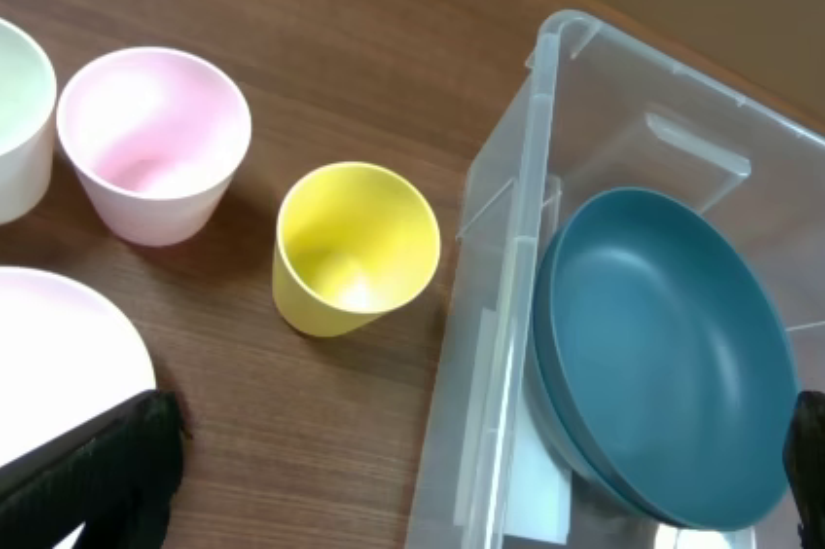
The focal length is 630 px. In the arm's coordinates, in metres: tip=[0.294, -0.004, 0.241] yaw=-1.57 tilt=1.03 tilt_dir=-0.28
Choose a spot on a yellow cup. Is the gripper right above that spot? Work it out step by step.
Yellow cup: pixel (358, 226)
Where the gripper would land: (254, 510)
Offset right in the image ≈ 0.025 m
Offset up in the image ≈ 0.140 m
Image right, in the arm's axes = (cos(yaw), sin(yaw)) = (cos(-1.57), sin(-1.57)) = (0.001, -1.000)
Image up, in the arm's axes = (-sin(yaw), cos(yaw)) = (1.000, 0.001)
Move = offset right × image right + offset up × image up = 0.025 × (0.001, -1.000) + 0.140 × (1.000, 0.001) = (0.140, -0.025) m
Goal = tip + move = (0.294, -0.004) + (0.140, -0.025) = (0.434, -0.029) m
Length of the move = √(0.140² + (-0.025)²) = 0.142 m
Lined up (within 0.02 m)? 0.142 ≥ 0.02, so no
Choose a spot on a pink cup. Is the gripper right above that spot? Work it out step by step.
Pink cup: pixel (156, 127)
Where the gripper would land: (254, 510)
Offset right in the image ≈ -0.085 m
Offset up in the image ≈ 0.174 m
Image right, in the arm's axes = (cos(yaw), sin(yaw)) = (cos(-1.57), sin(-1.57)) = (0.001, -1.000)
Image up, in the arm's axes = (-sin(yaw), cos(yaw)) = (1.000, 0.001)
Move = offset right × image right + offset up × image up = -0.085 × (0.001, -1.000) + 0.174 × (1.000, 0.001) = (0.174, 0.085) m
Goal = tip + move = (0.294, -0.004) + (0.174, 0.085) = (0.468, 0.081) m
Length of the move = √(0.174² + 0.085²) = 0.194 m
Lined up (within 0.02 m)? 0.194 ≥ 0.02, so no
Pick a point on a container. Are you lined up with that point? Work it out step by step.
Container: pixel (617, 119)
Where the gripper would land: (254, 510)
Offset right in the image ≈ 0.167 m
Offset up in the image ≈ 0.223 m
Image right, in the arm's axes = (cos(yaw), sin(yaw)) = (cos(-1.57), sin(-1.57)) = (0.001, -1.000)
Image up, in the arm's axes = (-sin(yaw), cos(yaw)) = (1.000, 0.001)
Move = offset right × image right + offset up × image up = 0.167 × (0.001, -1.000) + 0.223 × (1.000, 0.001) = (0.223, -0.167) m
Goal = tip + move = (0.294, -0.004) + (0.223, -0.167) = (0.517, -0.171) m
Length of the move = √(0.223² + (-0.167)²) = 0.279 m
Lined up (within 0.02 m)? 0.279 ≥ 0.02, so no
